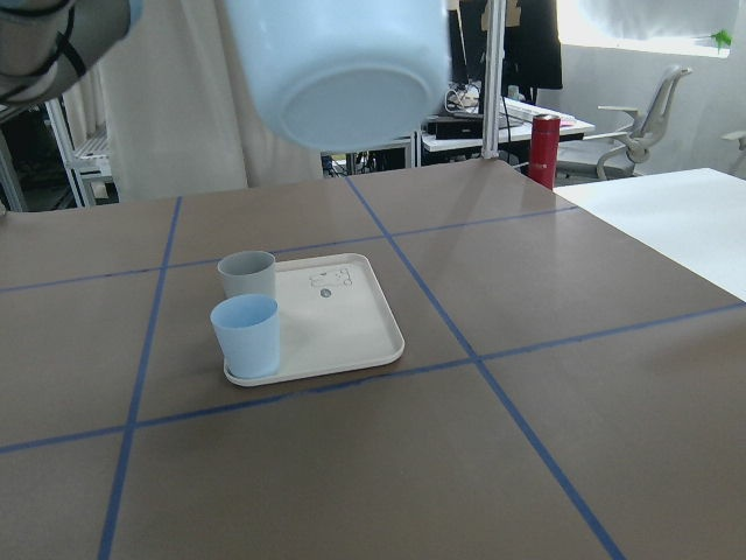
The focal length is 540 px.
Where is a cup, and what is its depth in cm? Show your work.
Position in the image: (237, 323)
Endpoints: (242, 294), (249, 378)
Size in the image = √((249 - 242)² + (378 - 294)²) = 84 px
Actual size ≈ 10.0 cm
Depth = focal length × actual size / size in the image = 540 × 10.0 / 84 = 64.3 cm
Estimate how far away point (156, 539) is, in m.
0.45
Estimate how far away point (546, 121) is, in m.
1.25
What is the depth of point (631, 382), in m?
0.60
